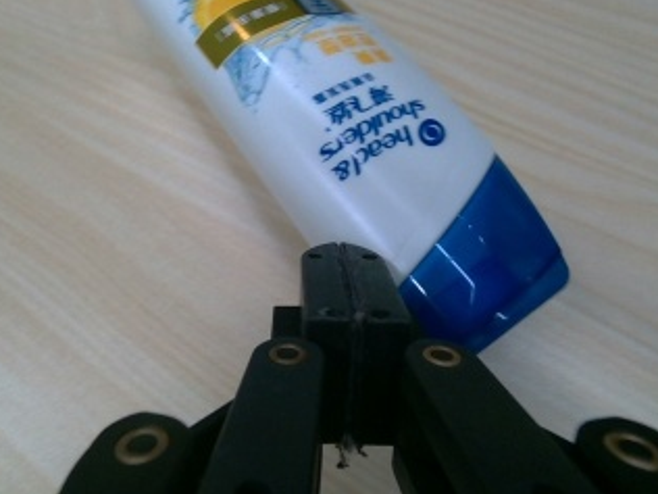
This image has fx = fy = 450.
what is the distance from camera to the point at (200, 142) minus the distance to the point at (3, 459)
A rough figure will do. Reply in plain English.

About 39 millimetres further away.

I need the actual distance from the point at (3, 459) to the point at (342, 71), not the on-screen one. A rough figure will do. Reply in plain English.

Estimated: 136 millimetres.

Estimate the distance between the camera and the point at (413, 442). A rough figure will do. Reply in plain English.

The depth is 70 millimetres.

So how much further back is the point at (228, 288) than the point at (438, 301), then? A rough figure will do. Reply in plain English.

About 41 millimetres further away.

